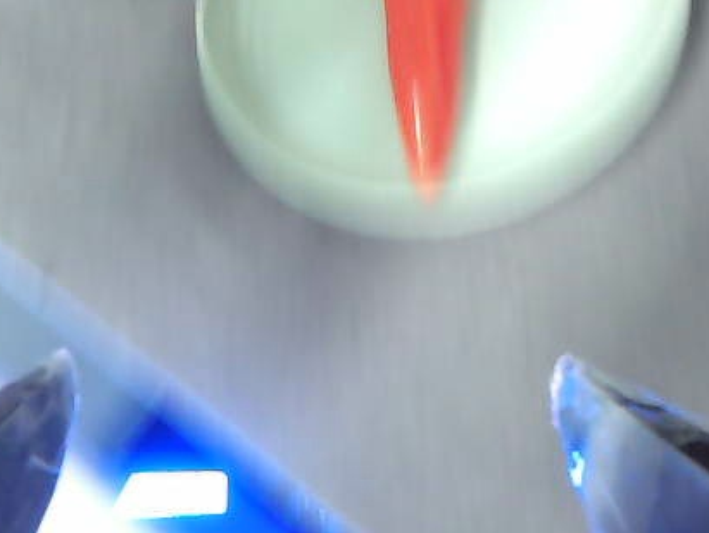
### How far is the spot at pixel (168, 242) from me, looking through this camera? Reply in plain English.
348 mm, roughly.

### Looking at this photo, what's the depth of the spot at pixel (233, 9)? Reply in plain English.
It's roughly 359 mm from the lens.

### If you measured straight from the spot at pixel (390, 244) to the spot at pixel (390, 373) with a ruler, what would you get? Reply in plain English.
That's roughly 53 mm.

